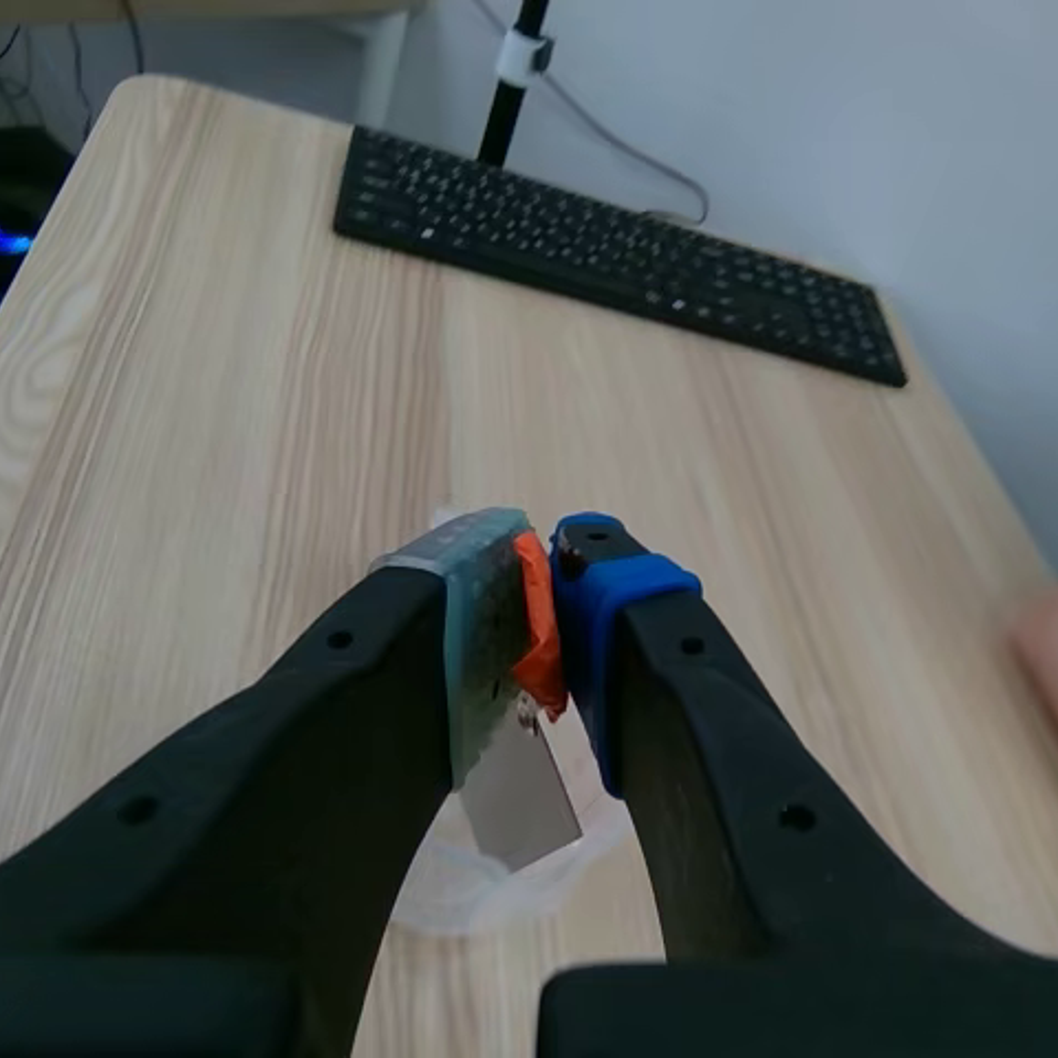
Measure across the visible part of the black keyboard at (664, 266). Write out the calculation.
Real size ≈ 40.7 cm
Edges: (345, 179), (887, 328)
Size in pixels = √((887 - 345)² + (328 - 179)²) = 562 px
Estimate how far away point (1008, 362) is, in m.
0.727
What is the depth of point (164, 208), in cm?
46.7
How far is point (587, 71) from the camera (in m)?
0.799
